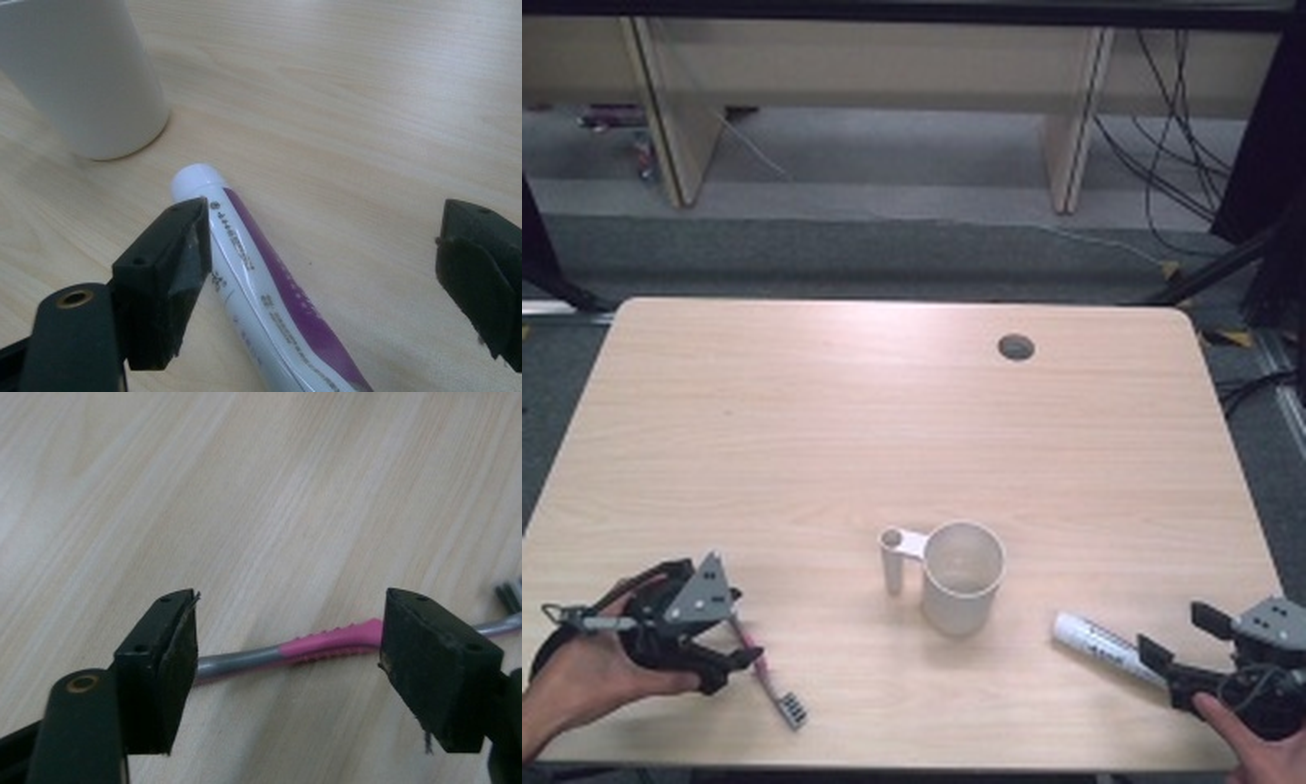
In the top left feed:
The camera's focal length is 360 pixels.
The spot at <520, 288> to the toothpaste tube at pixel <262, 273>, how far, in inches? I'd say 3.4 in.
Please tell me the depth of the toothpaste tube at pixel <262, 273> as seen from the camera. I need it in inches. Estimated at 5.2 in.
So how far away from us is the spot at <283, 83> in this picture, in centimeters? I'd say 25.3 cm.
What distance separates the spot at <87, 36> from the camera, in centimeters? About 17.8 cm from the camera.
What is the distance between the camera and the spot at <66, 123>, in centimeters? Approximately 20.9 cm.
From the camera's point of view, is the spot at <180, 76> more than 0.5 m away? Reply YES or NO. NO
